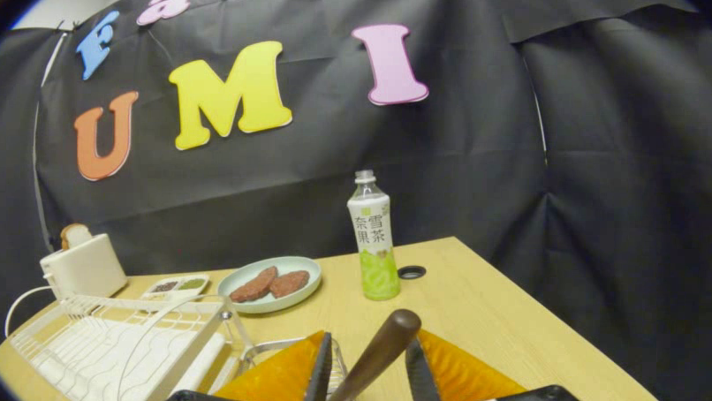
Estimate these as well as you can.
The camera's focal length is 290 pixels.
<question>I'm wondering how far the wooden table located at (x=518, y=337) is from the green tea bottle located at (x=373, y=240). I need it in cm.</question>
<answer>24.8</answer>
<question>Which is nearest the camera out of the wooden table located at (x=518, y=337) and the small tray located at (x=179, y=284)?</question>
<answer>wooden table</answer>
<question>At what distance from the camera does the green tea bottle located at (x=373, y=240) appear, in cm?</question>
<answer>39.9</answer>
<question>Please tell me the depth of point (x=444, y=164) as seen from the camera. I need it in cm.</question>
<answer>74.0</answer>
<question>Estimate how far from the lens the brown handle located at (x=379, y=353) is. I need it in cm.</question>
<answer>9.8</answer>
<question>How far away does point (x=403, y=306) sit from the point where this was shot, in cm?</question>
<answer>38.2</answer>
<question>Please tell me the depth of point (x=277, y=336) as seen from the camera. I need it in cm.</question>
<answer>33.9</answer>
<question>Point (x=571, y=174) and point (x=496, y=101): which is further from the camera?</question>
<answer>point (x=496, y=101)</answer>
